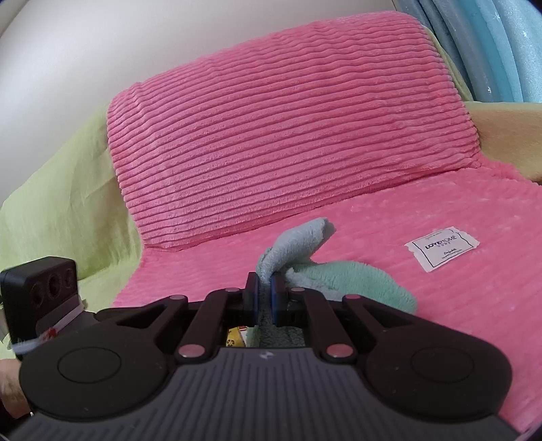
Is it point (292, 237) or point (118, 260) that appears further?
point (118, 260)

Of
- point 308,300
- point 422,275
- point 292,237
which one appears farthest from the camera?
point 422,275

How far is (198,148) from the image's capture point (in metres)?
0.509

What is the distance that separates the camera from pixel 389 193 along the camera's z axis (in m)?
0.495

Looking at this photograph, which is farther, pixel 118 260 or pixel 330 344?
pixel 118 260

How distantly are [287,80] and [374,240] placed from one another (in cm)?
35.5

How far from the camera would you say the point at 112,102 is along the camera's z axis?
526 millimetres

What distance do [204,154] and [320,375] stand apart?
1.705 ft

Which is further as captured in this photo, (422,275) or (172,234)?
(172,234)

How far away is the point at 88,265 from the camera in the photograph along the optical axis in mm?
666

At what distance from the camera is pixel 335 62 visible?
44.0 centimetres

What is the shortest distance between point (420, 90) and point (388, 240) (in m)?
0.368

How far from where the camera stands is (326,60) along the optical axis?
0.443 meters

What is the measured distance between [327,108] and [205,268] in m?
0.400

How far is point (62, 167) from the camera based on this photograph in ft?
1.911

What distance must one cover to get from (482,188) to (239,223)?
52.6 cm

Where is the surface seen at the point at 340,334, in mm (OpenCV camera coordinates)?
(20, 31, 66)

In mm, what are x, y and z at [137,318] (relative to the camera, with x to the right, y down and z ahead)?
(-44, 31, 72)

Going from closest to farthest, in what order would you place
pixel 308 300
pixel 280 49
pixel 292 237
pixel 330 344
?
pixel 330 344
pixel 308 300
pixel 292 237
pixel 280 49

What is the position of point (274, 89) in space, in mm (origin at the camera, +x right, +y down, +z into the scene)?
(8, -281, 468)

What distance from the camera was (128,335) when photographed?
0.197 feet

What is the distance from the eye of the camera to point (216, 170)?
519 mm

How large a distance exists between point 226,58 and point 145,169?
31.6cm
